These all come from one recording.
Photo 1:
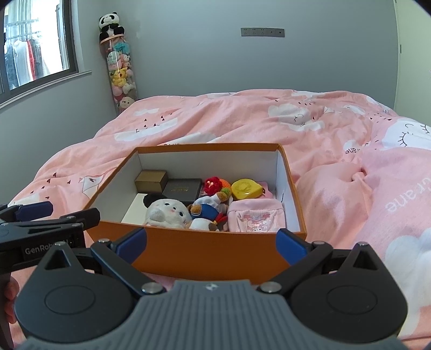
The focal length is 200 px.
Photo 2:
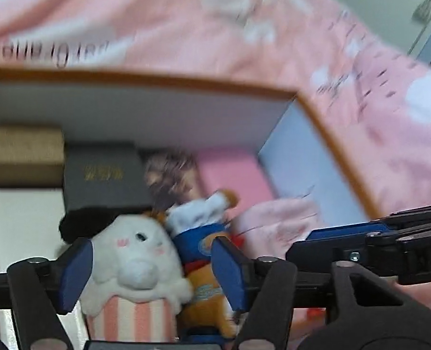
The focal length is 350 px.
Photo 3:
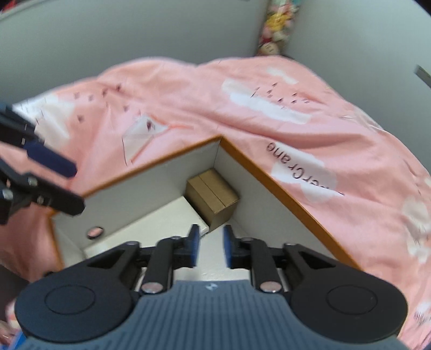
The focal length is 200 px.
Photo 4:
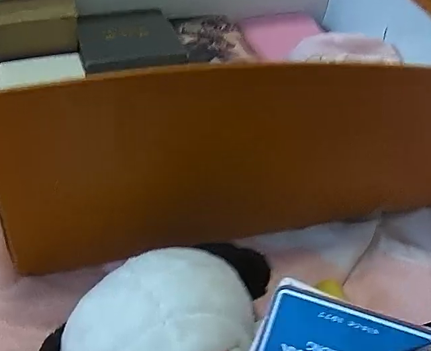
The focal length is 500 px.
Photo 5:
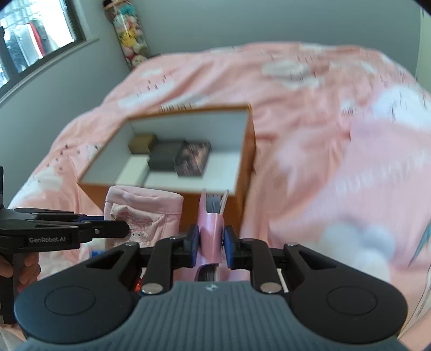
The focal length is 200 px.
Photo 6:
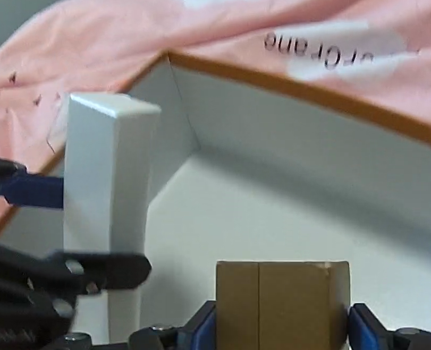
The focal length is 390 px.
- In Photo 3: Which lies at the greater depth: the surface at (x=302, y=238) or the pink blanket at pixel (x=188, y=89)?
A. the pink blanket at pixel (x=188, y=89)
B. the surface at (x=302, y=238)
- A
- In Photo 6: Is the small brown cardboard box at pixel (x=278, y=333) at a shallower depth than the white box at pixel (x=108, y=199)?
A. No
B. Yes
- B
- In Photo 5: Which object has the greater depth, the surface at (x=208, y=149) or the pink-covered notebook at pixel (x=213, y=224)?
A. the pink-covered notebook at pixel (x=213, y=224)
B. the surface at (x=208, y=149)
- B
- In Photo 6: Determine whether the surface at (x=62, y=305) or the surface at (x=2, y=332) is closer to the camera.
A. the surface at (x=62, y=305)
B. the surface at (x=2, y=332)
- B
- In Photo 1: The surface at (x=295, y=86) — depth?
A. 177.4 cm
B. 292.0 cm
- A
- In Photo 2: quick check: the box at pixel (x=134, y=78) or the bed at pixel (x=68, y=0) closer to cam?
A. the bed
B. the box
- B
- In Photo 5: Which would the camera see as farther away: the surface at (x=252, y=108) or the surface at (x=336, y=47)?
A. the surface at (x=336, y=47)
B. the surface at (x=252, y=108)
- A
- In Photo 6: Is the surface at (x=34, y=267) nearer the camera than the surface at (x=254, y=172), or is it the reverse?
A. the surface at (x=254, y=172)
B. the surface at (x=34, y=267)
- B
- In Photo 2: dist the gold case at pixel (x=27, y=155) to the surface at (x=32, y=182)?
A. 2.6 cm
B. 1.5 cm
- A
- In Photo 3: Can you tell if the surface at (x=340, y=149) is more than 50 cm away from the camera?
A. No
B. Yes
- A
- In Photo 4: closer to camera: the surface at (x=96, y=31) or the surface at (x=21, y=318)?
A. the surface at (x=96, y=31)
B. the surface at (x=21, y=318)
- B
